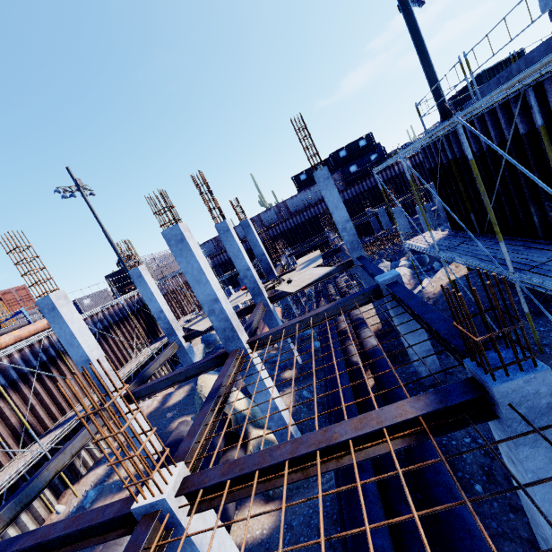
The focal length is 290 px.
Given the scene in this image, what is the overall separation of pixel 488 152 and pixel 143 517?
1152cm

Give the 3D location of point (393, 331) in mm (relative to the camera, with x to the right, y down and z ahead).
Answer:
(5292, 2484, 12886)

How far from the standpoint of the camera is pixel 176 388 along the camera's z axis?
18868 mm

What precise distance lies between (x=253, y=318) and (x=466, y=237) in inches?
347

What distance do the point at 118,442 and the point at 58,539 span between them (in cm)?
268

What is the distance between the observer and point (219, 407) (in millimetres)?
6269

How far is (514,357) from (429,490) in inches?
136

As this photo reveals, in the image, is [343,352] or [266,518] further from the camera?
[343,352]

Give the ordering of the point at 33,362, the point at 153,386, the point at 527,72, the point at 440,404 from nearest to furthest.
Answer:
the point at 440,404 → the point at 527,72 → the point at 153,386 → the point at 33,362

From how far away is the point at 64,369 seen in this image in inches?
574

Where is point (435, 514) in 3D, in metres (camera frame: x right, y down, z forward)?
(2.70, 4.06, 4.85)

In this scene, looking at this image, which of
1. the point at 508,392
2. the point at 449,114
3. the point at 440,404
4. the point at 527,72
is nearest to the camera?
the point at 508,392

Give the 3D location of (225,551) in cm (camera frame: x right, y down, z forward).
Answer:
(-81, 438, 453)

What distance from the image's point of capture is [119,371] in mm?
17689

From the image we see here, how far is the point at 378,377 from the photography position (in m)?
8.82

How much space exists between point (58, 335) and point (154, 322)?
13754 millimetres

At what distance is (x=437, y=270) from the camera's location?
16.0m

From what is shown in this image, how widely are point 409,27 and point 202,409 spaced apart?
1424cm

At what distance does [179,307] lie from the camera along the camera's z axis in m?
27.2

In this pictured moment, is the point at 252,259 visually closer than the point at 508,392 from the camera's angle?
No

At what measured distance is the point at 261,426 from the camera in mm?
10665

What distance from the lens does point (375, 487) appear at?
5.23 meters

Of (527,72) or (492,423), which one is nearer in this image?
(492,423)
